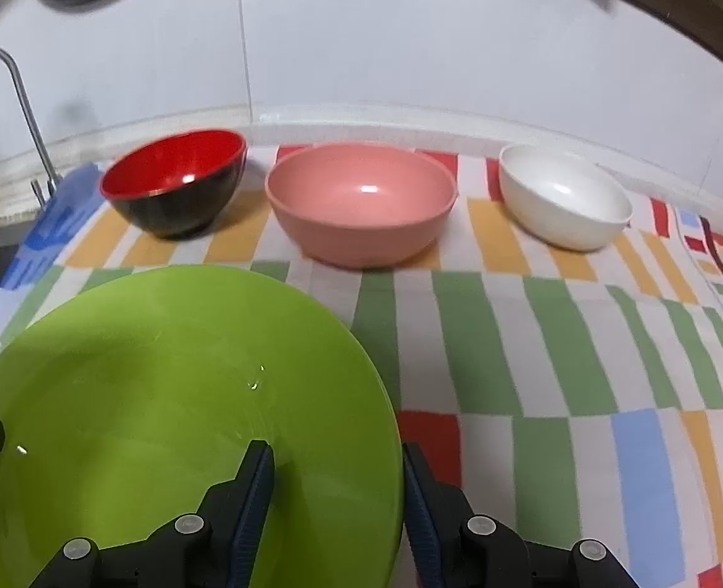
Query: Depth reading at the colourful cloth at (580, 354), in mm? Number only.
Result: 201
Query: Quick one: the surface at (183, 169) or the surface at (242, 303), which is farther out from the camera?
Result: surface at (183, 169)
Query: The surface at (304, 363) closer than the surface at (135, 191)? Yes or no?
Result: Yes.
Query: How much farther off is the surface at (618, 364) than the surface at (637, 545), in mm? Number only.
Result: 77
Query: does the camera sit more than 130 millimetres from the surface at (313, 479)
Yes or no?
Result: No.
